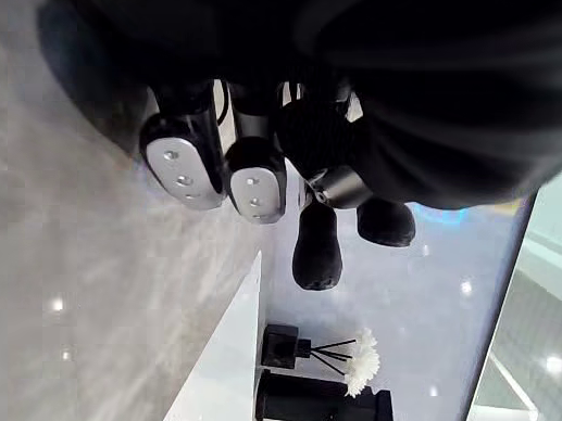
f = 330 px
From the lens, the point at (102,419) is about 0.10 m away.
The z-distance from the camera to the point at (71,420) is 0.09 m.
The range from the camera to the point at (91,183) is 0.09 m.
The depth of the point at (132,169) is 0.10 m.
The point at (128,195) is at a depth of 0.10 m.
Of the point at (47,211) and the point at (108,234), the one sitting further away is the point at (108,234).
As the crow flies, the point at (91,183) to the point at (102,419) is 0.08 m.
